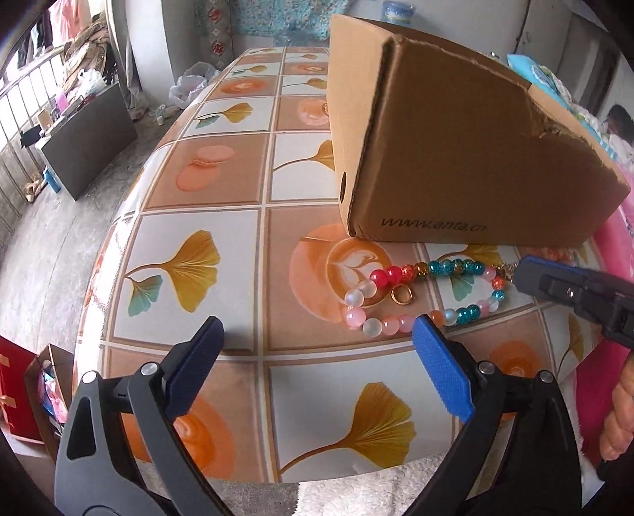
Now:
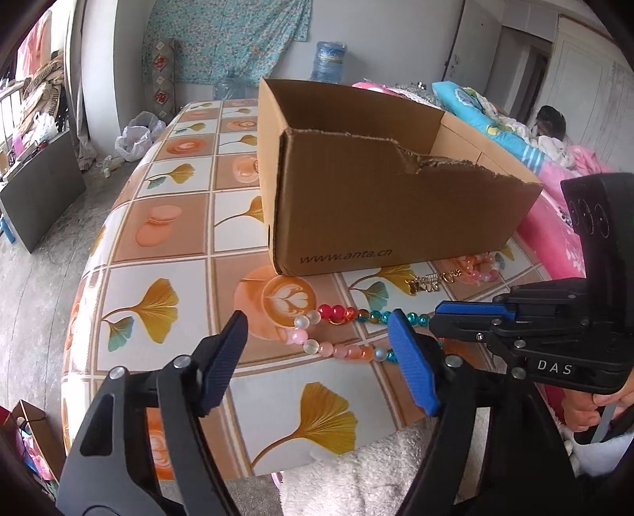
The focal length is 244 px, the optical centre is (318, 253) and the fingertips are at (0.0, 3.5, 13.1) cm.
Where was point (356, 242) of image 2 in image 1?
[451, 209]
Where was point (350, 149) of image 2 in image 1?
[471, 84]
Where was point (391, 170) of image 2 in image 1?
[514, 126]
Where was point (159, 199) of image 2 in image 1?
[209, 139]
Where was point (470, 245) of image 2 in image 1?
[555, 237]
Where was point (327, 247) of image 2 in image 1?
[417, 210]
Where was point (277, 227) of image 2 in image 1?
[362, 172]
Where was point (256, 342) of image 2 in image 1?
[314, 323]
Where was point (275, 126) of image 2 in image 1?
[367, 45]
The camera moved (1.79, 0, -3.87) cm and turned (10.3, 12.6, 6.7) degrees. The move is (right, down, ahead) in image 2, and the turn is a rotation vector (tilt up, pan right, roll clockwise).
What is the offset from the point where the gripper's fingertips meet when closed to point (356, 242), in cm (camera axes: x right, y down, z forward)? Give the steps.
Match in image 1: (451, 209)
Lens distortion: too large to triangulate
Depth ≈ 18.0 cm
Right of the camera = (x - centre x) * depth / focal length = (356 - 318) * 18.0 / 244 = 2.8 cm
Down from the camera = (y - centre y) * depth / focal length = (242 - 253) * 18.0 / 244 = -0.8 cm
Offset = (right, down, depth) - fingertips = (2.8, -0.8, 18.0) - (0.0, 3.5, 13.1) = (2.8, -4.3, 4.9) cm
Between the fingers? no
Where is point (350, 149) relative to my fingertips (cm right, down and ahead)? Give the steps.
Match in image 1: (471, 84)
Lens distortion: too large to triangulate
Depth ≈ 11.9 cm
Right of the camera ≈ 1.6 cm
Down from the camera ≈ -5.4 cm
Offset = (right, down, depth) - fingertips = (1.6, -5.4, 11.9) - (0.0, 3.5, 13.1) = (1.6, -8.9, -1.2) cm
Between the fingers? no
